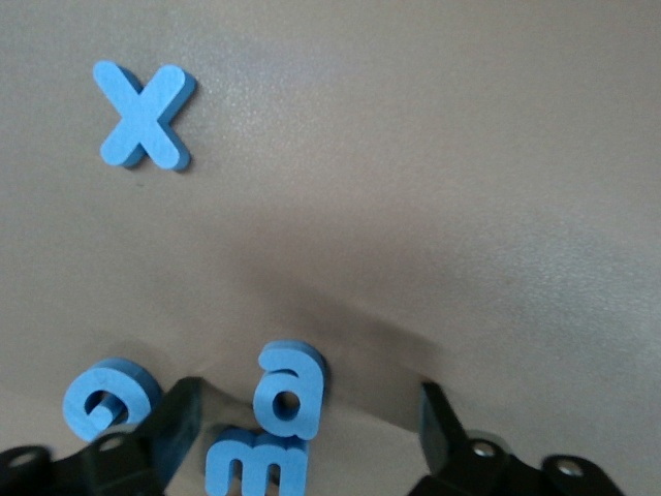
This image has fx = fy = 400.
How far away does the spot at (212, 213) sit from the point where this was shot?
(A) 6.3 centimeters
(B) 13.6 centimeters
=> B
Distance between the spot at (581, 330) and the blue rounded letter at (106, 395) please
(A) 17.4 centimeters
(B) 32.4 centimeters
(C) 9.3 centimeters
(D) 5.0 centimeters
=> A
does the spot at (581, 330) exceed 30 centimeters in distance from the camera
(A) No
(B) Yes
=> A
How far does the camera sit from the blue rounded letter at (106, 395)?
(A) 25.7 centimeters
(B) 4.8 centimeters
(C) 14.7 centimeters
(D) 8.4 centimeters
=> C
